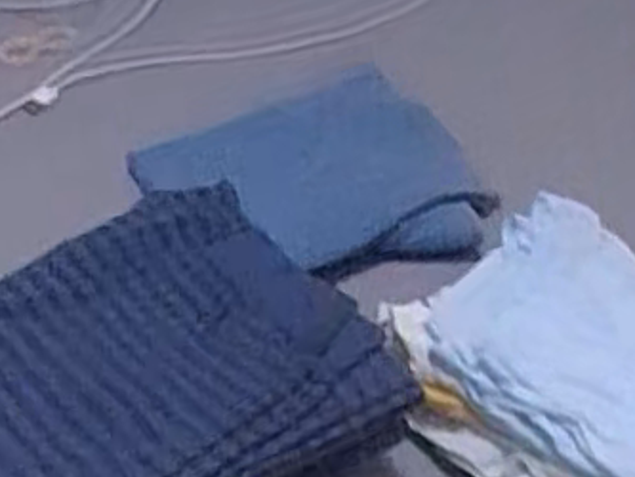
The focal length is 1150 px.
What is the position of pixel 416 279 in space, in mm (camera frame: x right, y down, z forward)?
(72, 30, 834)

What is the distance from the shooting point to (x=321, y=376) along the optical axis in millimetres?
616

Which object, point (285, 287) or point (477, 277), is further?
point (477, 277)

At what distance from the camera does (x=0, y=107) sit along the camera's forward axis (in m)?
0.918

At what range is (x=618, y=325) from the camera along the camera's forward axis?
0.746 meters

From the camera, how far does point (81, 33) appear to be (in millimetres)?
1003

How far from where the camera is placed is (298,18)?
1.087 m

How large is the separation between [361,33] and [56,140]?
33.2cm

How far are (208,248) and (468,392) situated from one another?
176 mm

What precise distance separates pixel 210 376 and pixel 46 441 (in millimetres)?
93

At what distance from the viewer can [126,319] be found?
2.070ft

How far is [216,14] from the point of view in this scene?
3.441ft

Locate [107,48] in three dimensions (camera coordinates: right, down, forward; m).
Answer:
(-0.181, -0.163, 0.991)

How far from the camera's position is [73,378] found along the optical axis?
59.6 centimetres

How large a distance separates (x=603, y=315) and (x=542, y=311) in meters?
0.039

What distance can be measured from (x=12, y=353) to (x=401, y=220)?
338mm

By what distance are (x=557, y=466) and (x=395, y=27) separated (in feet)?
1.929

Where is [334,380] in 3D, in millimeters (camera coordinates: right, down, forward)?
(9, 76, 615)

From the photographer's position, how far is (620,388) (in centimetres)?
71.6

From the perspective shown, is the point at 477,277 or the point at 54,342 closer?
the point at 54,342
